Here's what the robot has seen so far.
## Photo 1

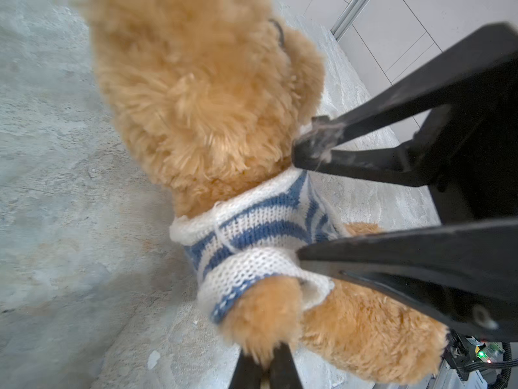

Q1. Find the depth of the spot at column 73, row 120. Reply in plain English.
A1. Approximately 187 mm.

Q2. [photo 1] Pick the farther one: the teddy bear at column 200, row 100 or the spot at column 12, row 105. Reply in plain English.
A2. That's the spot at column 12, row 105.

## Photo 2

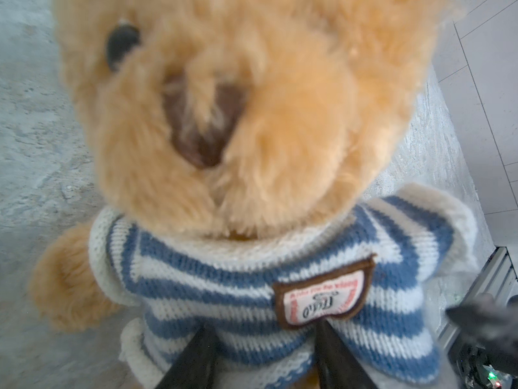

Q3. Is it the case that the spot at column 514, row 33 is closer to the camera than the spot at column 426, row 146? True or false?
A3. false

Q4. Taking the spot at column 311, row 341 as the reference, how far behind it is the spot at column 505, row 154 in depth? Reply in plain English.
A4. The spot at column 505, row 154 sits 414 mm further back.

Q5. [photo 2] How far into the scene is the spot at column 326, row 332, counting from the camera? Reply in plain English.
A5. About 72 mm.

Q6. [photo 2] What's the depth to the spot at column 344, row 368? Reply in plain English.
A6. 61 mm from the camera.

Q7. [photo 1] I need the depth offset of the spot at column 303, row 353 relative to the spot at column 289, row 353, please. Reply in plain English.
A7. Depth difference is 123 mm.

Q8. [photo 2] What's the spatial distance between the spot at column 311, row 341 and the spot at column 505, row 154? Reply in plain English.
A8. My estimate is 700 mm.

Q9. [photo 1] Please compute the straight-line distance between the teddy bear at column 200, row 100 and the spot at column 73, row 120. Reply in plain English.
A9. Best guess: 170 mm.

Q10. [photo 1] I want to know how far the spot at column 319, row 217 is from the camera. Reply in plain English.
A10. Approximately 116 mm.

